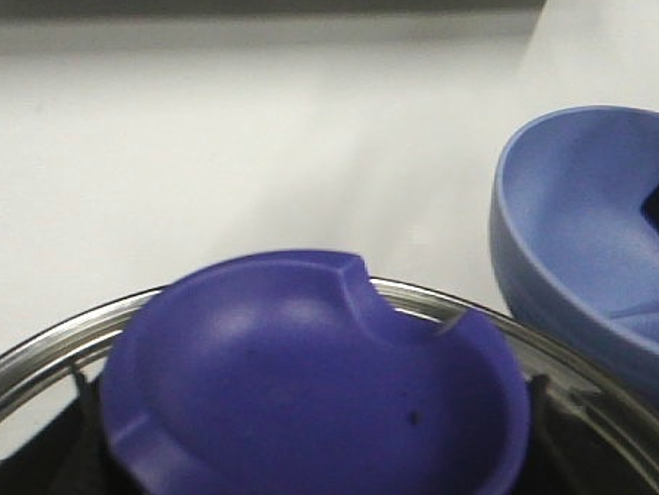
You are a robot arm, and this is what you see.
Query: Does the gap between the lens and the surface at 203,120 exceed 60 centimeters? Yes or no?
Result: No.
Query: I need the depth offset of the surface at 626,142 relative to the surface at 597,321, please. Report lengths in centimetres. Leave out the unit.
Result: 8
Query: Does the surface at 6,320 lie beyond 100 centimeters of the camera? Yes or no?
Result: No.
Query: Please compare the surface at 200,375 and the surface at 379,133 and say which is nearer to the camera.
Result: surface at 200,375
